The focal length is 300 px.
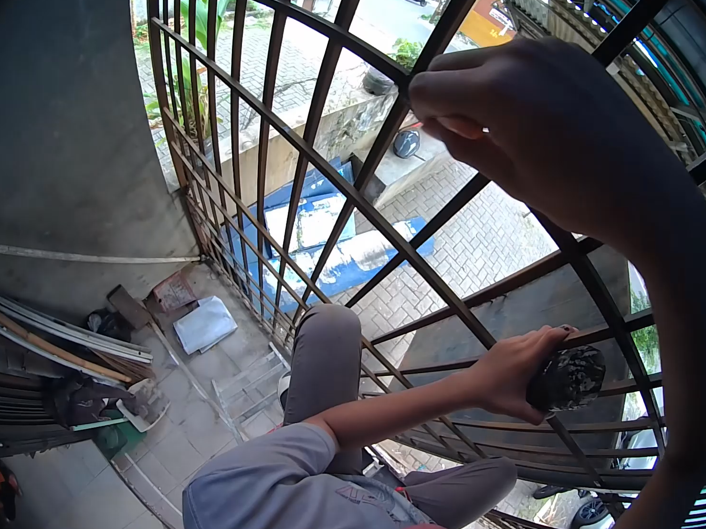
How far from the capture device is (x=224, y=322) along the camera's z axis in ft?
5.639

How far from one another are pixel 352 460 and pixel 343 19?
698 millimetres

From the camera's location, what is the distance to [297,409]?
497 mm

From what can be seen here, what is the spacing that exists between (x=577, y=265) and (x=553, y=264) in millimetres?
31

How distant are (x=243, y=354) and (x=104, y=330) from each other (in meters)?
0.937

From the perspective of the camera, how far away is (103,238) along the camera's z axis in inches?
38.39

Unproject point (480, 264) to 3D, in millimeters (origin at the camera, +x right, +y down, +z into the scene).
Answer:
(1398, 1, 3006)

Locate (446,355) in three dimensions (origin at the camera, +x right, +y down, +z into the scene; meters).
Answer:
(0.562, 0.550, 1.656)

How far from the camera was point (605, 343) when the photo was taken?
10.16 inches

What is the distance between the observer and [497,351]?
0.346 metres

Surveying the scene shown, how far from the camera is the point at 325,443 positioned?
36.2 centimetres

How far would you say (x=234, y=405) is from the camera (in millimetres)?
1632

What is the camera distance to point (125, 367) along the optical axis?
4.087ft

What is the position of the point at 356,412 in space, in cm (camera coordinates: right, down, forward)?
(0.5, 22.0, 39.7)

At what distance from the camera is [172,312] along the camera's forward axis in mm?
1665

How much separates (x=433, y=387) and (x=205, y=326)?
5.649 feet

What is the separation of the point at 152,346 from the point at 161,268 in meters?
0.497
